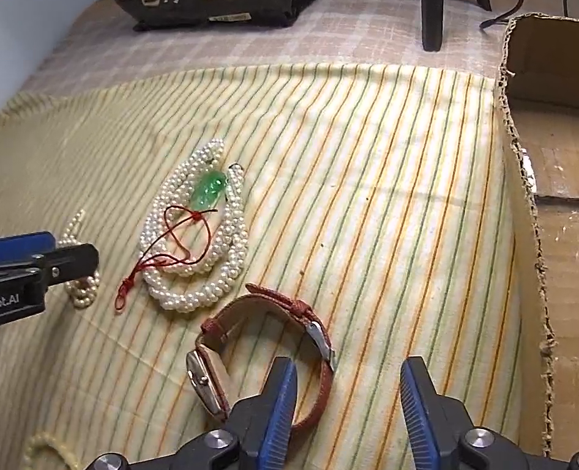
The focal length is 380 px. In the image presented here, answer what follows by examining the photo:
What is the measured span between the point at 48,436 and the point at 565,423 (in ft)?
0.84

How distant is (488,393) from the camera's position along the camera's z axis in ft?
0.41

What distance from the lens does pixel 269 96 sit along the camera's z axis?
0.803ft

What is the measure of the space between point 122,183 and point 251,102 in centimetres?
10.3

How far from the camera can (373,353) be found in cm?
14.6

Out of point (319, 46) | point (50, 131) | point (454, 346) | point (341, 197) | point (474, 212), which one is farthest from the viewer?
point (50, 131)

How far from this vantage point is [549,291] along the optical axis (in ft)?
0.44

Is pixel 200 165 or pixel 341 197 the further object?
pixel 200 165

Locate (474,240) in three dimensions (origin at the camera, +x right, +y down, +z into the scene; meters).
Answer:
(0.085, 0.001, 0.159)

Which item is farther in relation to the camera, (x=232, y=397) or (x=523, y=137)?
(x=523, y=137)

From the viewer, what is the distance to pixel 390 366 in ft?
0.46

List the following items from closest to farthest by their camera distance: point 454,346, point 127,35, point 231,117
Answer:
point 454,346, point 231,117, point 127,35

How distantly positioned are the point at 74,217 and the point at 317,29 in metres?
0.24

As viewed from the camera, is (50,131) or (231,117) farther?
(50,131)

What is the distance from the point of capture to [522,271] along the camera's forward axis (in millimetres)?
135

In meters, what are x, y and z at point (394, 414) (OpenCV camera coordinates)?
(0.040, 0.070, 0.131)

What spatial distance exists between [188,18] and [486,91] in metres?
0.29

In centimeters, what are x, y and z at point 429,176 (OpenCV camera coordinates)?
(7.1, -3.1, 18.3)

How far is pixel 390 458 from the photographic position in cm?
12.2

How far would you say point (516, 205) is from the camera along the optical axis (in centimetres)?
14.2

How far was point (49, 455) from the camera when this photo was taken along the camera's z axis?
0.16m

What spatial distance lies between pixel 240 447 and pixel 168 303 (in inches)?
4.50

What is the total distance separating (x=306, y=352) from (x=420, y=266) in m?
0.06
